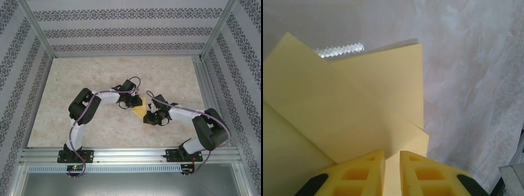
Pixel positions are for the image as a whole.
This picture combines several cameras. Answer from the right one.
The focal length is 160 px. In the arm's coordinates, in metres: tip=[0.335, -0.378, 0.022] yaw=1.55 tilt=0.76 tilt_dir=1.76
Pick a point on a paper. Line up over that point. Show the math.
Paper: pixel (356, 102)
Going straight down, the gripper lands at: (388, 155)
Offset right in the picture ≈ -0.018 m
Offset up in the picture ≈ 0.038 m
Picture right, in the arm's axes = (cos(yaw), sin(yaw)) = (cos(1.55), sin(1.55)) = (0.021, 1.000)
Picture up, in the arm's axes = (-sin(yaw), cos(yaw)) = (-1.000, 0.021)
Move = offset right · picture right + offset up · picture up = -0.018 · (0.021, 1.000) + 0.038 · (-1.000, 0.021) = (-0.038, -0.017) m
Target = tip + move = (0.335, -0.378) + (-0.038, -0.017) = (0.297, -0.395) m
Distance to move = √((-0.038)² + (-0.017)²) = 0.042 m
Lined up before the move (within 0.02 m)? 0.042 ≥ 0.02, so no
